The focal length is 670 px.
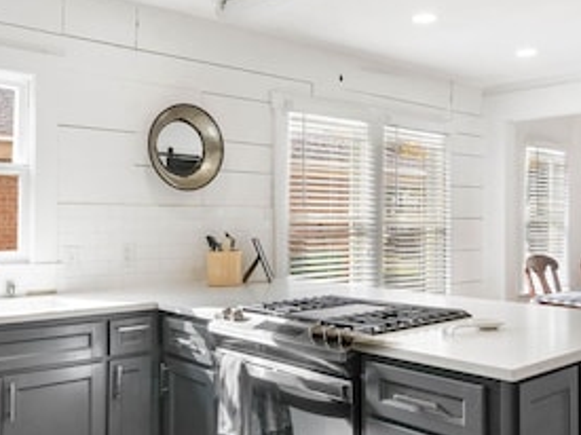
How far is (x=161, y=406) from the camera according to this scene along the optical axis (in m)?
2.94

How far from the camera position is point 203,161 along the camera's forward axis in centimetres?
396

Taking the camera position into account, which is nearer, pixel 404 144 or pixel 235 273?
pixel 235 273

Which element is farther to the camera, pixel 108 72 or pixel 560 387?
pixel 108 72

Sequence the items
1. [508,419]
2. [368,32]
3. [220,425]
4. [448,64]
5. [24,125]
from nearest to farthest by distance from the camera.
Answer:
[508,419]
[220,425]
[24,125]
[368,32]
[448,64]

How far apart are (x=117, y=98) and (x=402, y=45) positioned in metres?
1.98

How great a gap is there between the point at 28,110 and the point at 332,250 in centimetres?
220

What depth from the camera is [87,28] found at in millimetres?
3550

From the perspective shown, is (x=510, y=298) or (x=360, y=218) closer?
(x=360, y=218)

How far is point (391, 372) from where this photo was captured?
75.3 inches

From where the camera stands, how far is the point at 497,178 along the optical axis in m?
5.86

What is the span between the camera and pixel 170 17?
12.7 ft

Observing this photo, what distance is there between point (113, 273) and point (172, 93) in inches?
42.2

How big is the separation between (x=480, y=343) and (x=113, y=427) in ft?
5.41

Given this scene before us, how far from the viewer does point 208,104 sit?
13.2 feet

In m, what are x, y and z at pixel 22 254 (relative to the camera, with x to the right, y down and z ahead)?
(-1.32, 0.19, 3.32)

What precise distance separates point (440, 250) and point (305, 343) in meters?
3.57

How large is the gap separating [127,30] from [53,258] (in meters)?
1.30

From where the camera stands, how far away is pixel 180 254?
3.87 metres

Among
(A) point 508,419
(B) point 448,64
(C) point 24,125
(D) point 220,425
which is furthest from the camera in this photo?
(B) point 448,64

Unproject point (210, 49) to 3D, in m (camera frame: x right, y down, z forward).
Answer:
(-0.47, -0.99, 4.04)

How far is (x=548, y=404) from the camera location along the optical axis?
1780mm

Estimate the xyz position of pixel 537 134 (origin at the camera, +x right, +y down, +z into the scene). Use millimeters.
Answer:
(2340, -779, 6402)
